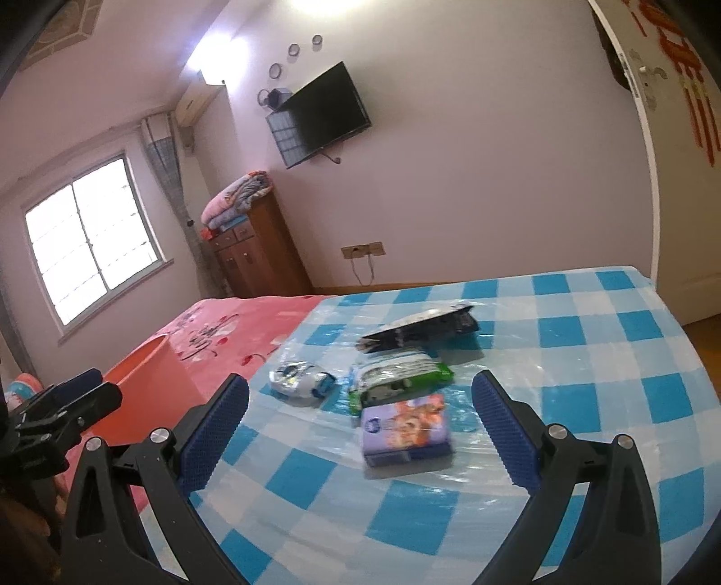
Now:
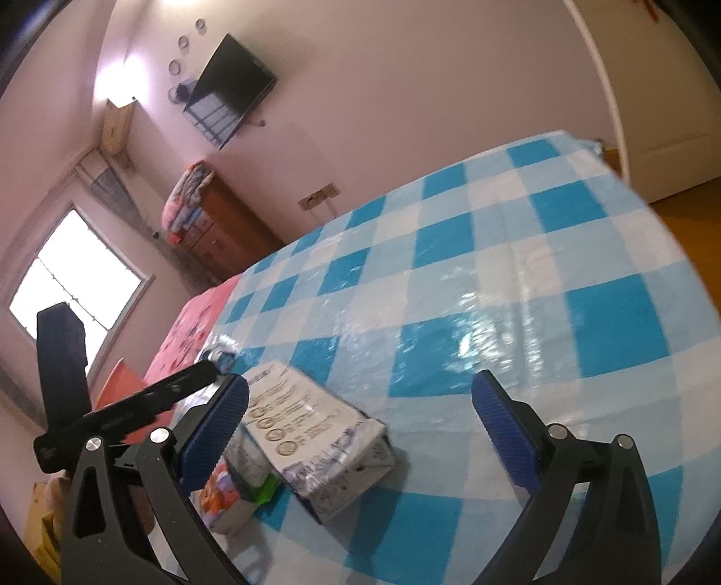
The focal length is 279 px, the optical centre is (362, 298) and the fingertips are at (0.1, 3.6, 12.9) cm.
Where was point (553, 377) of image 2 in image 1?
[638, 424]
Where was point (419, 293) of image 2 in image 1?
[550, 366]
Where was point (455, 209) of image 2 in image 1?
[565, 311]
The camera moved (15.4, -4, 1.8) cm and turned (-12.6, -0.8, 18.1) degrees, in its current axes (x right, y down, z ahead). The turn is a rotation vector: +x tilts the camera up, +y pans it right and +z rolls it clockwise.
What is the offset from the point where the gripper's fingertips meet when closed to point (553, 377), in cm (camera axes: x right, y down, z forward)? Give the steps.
Same point in image 1: (638, 424)
Lens distortion: too large to triangulate
Depth by eye ~ 11.2 cm
Right of the camera ~ 9.6 cm
Down from the camera ~ 4.0 cm
From the fingertips = (right, down, depth) - fingertips = (9.6, 4.0, 11.2) - (0.1, 3.6, 12.9) = (9.5, 0.4, -1.7) cm
Between the fingers? no
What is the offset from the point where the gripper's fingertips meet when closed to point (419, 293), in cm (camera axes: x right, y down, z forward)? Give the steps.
Same point in image 1: (550, 366)
Lens distortion: too large to triangulate
Depth by eye ~ 20.9 cm
Right of the camera = (x - centre x) * depth / focal length = (419 - 362) * 20.9 / 279 = 4.3 cm
Down from the camera = (y - centre y) * depth / focal length = (293 - 298) * 20.9 / 279 = -0.4 cm
From the fingertips = (right, down, depth) - fingertips = (4.3, -0.4, 20.9) - (0.1, 3.6, 12.9) = (4.2, -4.0, 8.0) cm
Between the fingers? no
